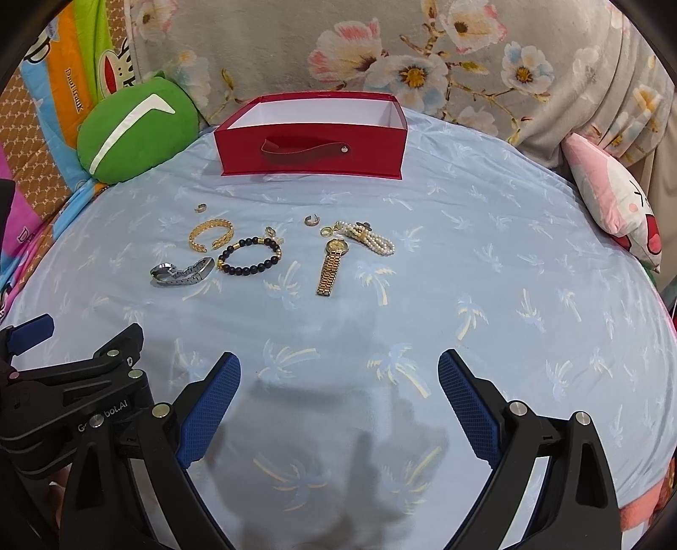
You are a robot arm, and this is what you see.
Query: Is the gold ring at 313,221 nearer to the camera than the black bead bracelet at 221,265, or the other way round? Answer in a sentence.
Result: Pretty sure it's the black bead bracelet.
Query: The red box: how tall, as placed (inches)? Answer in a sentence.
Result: It stands 3.9 inches high.
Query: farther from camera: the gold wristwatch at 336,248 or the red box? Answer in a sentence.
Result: The red box is the more distant one.
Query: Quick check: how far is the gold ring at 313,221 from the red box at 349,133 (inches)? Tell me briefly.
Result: Approximately 6.5 inches.
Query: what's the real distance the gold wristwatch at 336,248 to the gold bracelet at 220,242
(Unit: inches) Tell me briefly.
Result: About 5.4 inches apart.
